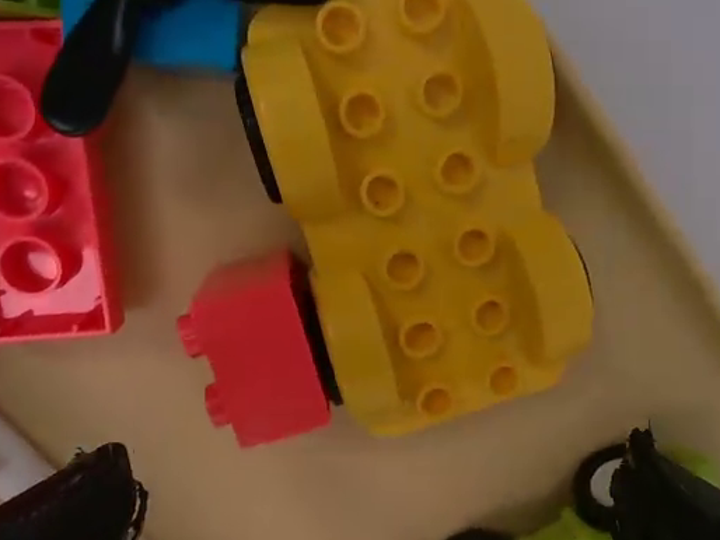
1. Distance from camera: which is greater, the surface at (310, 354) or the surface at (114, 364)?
the surface at (114, 364)
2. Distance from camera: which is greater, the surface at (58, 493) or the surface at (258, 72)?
the surface at (258, 72)
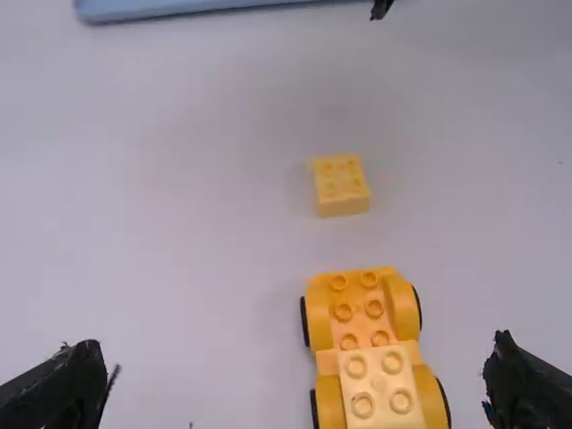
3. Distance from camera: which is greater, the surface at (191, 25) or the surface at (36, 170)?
the surface at (191, 25)
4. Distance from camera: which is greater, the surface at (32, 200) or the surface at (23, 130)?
the surface at (23, 130)
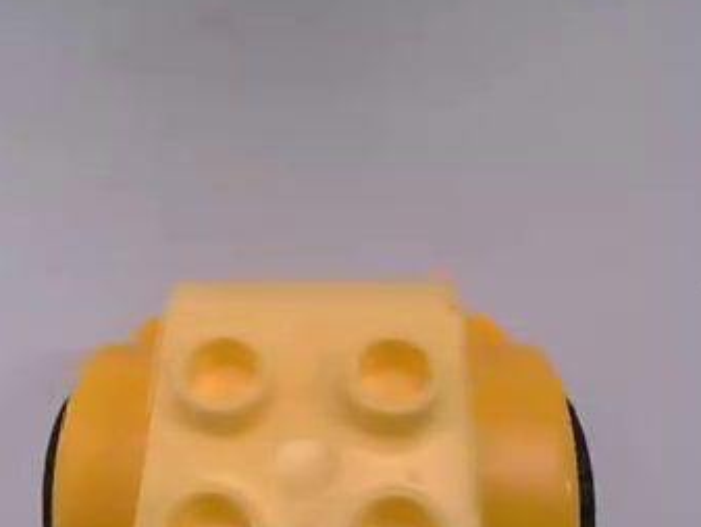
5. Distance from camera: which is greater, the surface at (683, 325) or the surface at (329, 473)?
the surface at (683, 325)
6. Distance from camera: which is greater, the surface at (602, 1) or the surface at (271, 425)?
the surface at (602, 1)
